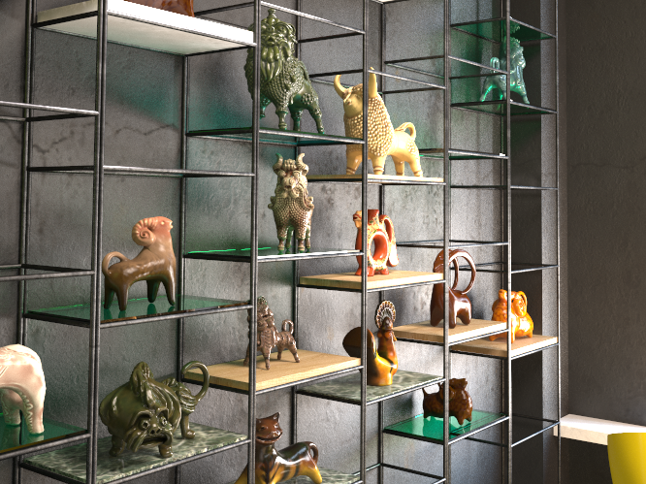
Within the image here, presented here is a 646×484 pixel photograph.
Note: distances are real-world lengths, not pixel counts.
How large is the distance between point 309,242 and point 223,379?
0.49 meters

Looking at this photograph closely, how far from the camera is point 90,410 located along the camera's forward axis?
182cm

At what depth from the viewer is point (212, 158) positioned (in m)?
2.46

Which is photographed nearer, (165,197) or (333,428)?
(165,197)

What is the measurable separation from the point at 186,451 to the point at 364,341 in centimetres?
72

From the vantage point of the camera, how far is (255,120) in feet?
7.19

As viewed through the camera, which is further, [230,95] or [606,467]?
[606,467]

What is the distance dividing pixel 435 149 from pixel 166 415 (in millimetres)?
1484

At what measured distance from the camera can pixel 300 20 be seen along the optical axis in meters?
2.73

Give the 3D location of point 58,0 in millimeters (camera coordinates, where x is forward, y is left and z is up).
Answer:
(2012, 638, 581)

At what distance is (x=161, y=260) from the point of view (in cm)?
207

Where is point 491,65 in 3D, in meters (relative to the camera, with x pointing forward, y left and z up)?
(3.53, -0.70, 0.73)

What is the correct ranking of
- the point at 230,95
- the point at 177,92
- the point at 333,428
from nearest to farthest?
the point at 177,92
the point at 230,95
the point at 333,428

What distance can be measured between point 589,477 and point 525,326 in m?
0.91

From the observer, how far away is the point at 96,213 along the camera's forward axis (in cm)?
180

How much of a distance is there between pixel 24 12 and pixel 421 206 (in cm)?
185

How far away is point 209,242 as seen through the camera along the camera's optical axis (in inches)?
96.8

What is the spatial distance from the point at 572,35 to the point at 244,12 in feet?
6.88

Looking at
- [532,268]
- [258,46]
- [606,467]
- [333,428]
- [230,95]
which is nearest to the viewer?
[258,46]

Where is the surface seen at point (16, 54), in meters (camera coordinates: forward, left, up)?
(1.93, 0.71, 0.43)

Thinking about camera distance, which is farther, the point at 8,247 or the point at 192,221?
the point at 192,221

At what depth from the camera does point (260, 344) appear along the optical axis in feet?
7.96

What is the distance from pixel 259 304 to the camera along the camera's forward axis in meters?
2.43
